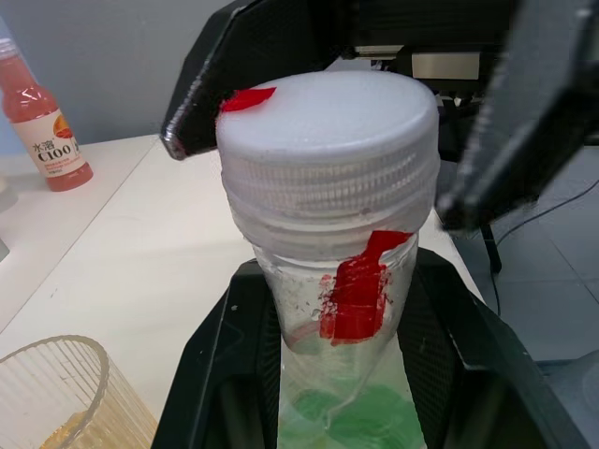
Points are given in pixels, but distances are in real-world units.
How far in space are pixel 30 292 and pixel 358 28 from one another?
396mm

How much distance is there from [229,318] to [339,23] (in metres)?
0.077

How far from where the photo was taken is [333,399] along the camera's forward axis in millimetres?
94

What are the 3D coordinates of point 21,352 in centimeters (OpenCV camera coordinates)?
(-12.7, 5.9, 16.7)

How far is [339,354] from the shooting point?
74 millimetres

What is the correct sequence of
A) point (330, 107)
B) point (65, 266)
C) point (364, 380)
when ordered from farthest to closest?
point (65, 266), point (364, 380), point (330, 107)

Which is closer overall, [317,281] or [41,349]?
[317,281]

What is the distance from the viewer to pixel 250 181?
0.180ft

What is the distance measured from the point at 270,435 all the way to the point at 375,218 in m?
0.042

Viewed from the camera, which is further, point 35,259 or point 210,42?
point 35,259

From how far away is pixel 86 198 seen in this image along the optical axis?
500mm

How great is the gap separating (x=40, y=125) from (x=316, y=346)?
1.866 ft

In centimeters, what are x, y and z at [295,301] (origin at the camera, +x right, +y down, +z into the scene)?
(-0.1, 1.4, 6.6)

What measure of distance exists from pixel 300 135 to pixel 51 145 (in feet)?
1.878

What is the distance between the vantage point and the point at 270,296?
69 mm

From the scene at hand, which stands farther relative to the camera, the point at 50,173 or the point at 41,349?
the point at 50,173

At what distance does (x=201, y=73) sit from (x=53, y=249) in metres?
0.431

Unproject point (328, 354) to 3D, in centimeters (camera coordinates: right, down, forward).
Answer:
(0.6, 2.7, 7.5)

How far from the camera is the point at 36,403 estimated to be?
17.4 centimetres

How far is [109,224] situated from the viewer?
438 mm

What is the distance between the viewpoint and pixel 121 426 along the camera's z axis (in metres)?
0.155

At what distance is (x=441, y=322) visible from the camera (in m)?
0.060

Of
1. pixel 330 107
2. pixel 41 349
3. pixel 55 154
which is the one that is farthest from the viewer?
pixel 55 154
